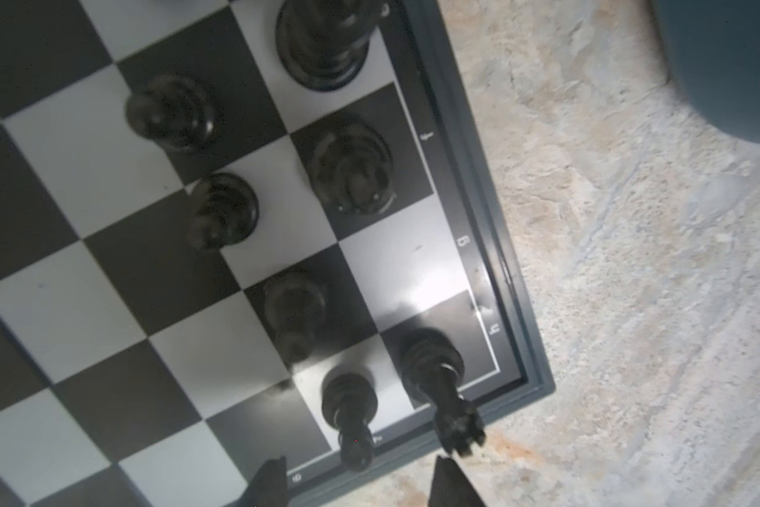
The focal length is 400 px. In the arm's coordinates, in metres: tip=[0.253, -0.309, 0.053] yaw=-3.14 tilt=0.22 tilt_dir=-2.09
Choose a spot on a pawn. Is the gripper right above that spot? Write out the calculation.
Pawn: pixel (349, 401)
Going straight down, the gripper lands at: (348, 439)
Offset right in the image ≈ 0.001 m
Offset up in the image ≈ 0.006 m
Image right, in the arm's axes = (cos(yaw), sin(yaw)) = (cos(-3.14), sin(-3.14)) = (-1.000, -0.002)
Image up, in the arm's axes = (-sin(yaw), cos(yaw)) = (0.002, -1.000)
Move = offset right * image right + offset up * image up = 0.001 * (-1.000, -0.002) + 0.006 * (0.002, -1.000) = (-0.001, -0.006) m
Target = tip + move = (0.253, -0.309) + (-0.001, -0.006) = (0.252, -0.315) m
Length of the move = sqrt((-0.001)^2 + (-0.006)^2) = 0.006 m
Lined up (within 0.02 m)? 0.006 < 0.02, so yes
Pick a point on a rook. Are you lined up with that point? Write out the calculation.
Rook: pixel (434, 364)
Going straight down, the gripper lands at: (348, 439)
Offset right in the image ≈ 0.024 m
Offset up in the image ≈ 0.016 m
Image right, in the arm's axes = (cos(yaw), sin(yaw)) = (cos(-3.14), sin(-3.14)) = (-1.000, -0.002)
Image up, in the arm's axes = (-sin(yaw), cos(yaw)) = (0.002, -1.000)
Move = offset right * image right + offset up * image up = 0.024 * (-1.000, -0.002) + 0.016 * (0.002, -1.000) = (-0.024, -0.016) m
Target = tip + move = (0.253, -0.309) + (-0.024, -0.016) = (0.229, -0.325) m
Length of the move = sqrt((-0.024)^2 + (-0.016)^2) = 0.029 m
Lined up (within 0.02 m)? 0.029 >= 0.02, so no
